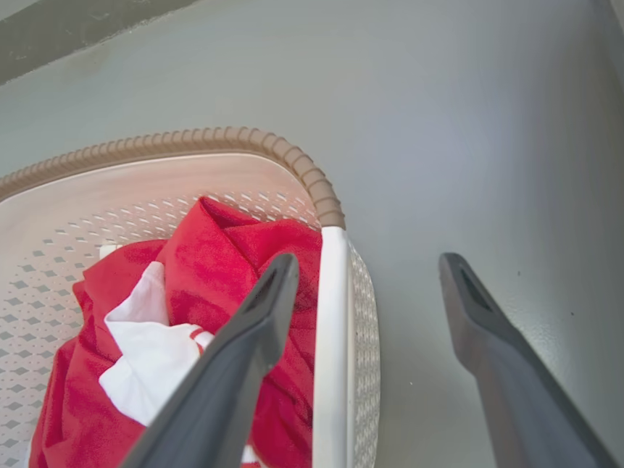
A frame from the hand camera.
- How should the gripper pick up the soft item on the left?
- Pinch a raised fold of the fabric and lift it slowly so it doesn't snag.
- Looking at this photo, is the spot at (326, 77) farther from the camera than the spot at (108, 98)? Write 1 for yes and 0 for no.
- 0
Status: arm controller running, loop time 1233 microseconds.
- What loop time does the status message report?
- 1233 microseconds
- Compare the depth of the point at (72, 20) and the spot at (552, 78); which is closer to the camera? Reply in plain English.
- The spot at (552, 78), I think.
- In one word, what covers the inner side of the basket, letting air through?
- Holes
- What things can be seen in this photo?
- A plastic basket with red and white cloth inside, a plain grey surface, and two gripper fingers.
